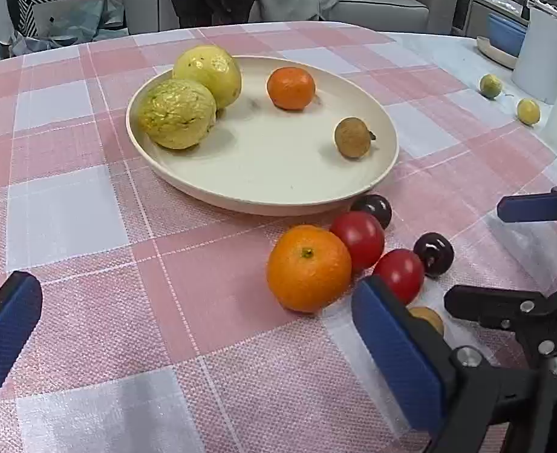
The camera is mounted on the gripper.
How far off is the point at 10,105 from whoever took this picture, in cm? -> 27.4
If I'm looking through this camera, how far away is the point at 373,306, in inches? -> 4.2
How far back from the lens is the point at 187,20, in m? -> 0.845
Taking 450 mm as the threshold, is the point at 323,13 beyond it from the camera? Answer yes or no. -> yes
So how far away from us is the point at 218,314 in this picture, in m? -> 0.177
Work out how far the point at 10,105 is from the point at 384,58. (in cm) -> 44.7
